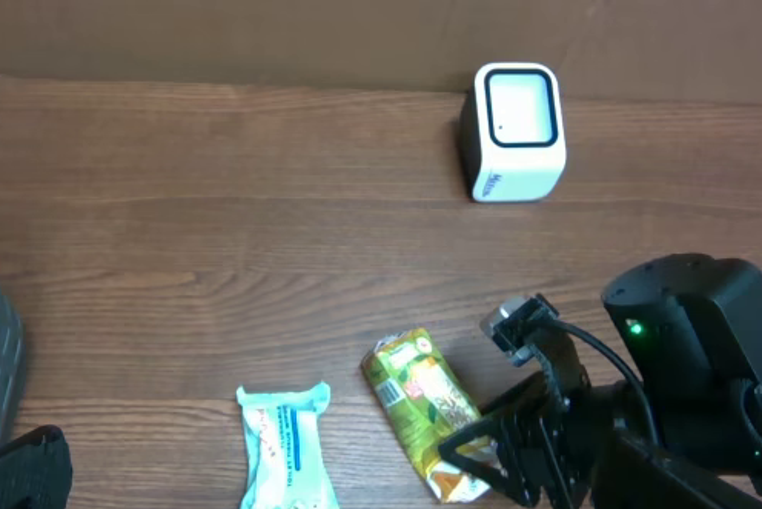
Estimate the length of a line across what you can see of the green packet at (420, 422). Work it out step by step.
True size ≈ 6.6 cm
Edges: (396, 437), (467, 397)
Size in the image = sqrt((467 - 396)^2 + (437 - 397)^2) = 81 px
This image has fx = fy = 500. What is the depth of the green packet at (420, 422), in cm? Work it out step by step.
Distance from the camera = focal length * true size / size in the image = 500 * 6.6 / 81 = 40.7 cm
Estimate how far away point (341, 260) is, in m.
0.493
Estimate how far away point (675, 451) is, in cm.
26.8
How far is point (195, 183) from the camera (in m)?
0.521
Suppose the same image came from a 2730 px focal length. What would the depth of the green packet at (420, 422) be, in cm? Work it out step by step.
Distance from the camera = focal length * true size / size in the image = 2730 * 6.6 / 81 = 222.4 cm
